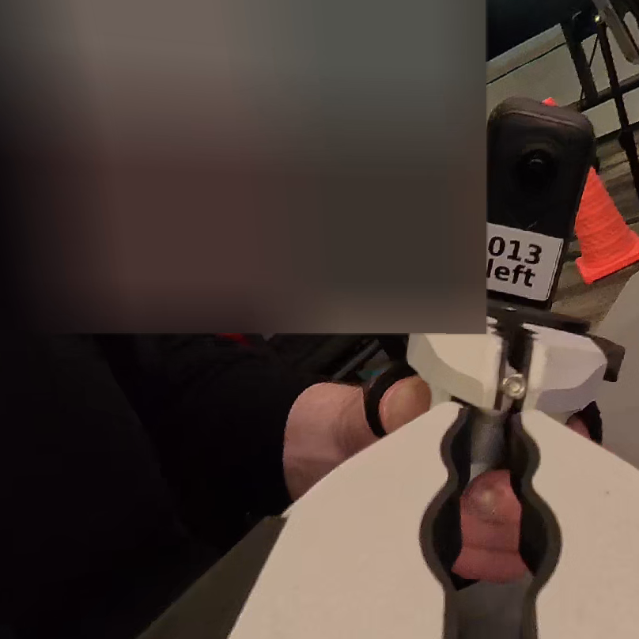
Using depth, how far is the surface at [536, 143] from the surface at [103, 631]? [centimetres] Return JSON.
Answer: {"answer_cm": 26.8}
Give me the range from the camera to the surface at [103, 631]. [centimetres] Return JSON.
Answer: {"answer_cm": 27.7}
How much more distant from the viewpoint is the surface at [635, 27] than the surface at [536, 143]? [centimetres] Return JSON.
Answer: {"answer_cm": 227.8}
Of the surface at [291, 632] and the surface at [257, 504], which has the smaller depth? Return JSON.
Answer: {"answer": "surface at [291, 632]"}
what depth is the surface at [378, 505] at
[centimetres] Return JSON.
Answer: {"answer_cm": 9.5}
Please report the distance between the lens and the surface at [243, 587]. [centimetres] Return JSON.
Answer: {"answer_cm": 8.3}
